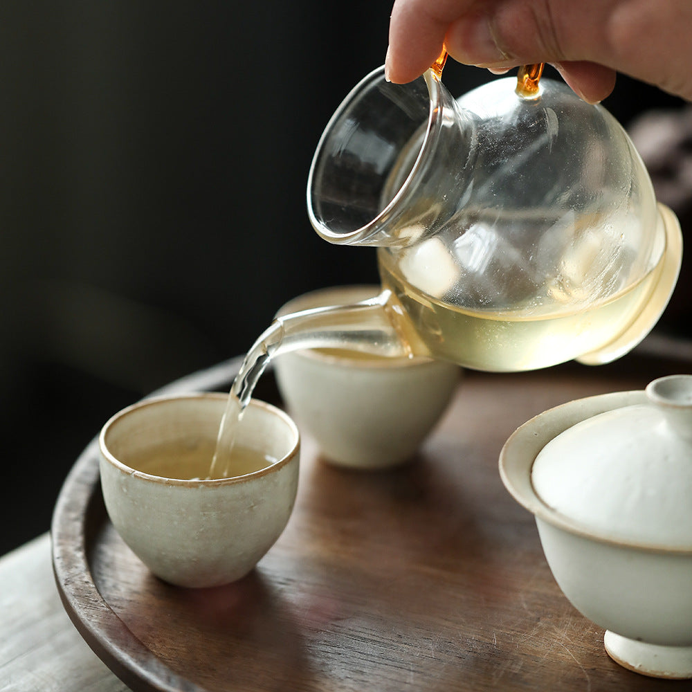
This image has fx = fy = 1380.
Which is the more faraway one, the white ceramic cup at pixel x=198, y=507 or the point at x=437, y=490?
point at x=437, y=490
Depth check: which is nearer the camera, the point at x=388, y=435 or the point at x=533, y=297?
point at x=533, y=297
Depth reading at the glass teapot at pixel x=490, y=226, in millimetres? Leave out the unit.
443
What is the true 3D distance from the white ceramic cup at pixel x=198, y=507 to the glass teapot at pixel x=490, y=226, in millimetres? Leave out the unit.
132
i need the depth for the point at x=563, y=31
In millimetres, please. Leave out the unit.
430
